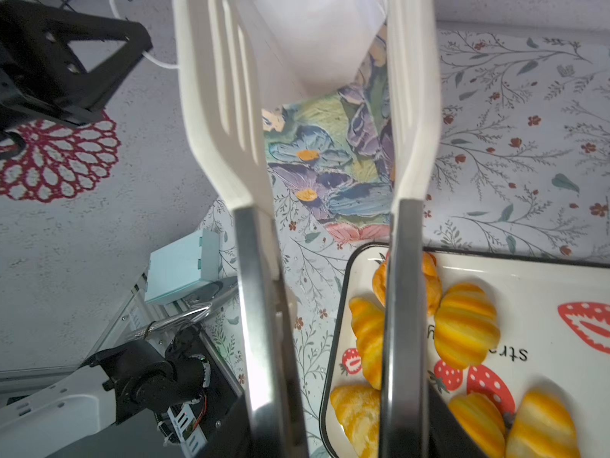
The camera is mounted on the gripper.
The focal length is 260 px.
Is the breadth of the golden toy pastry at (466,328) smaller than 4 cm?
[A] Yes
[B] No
B
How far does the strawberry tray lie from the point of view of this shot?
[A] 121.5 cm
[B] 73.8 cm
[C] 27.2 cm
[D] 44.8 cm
C
